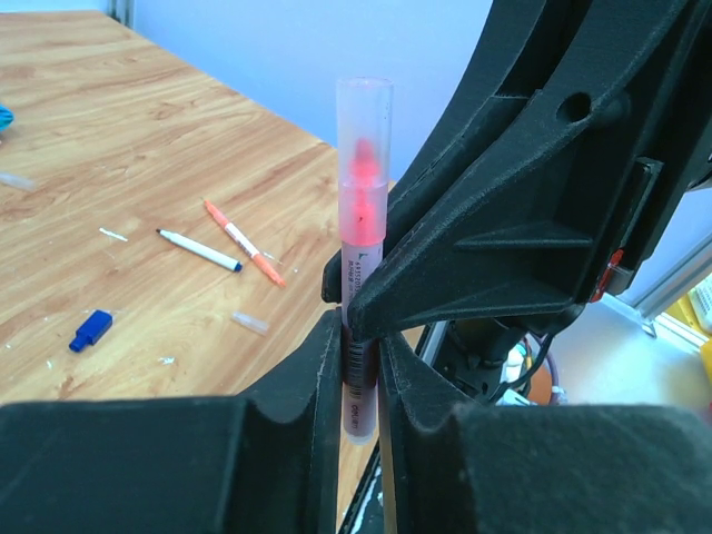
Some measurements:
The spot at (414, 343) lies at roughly 0.44 m from the camera.
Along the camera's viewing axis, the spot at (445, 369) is 0.42 m out.
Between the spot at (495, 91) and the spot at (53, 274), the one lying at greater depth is the spot at (53, 274).
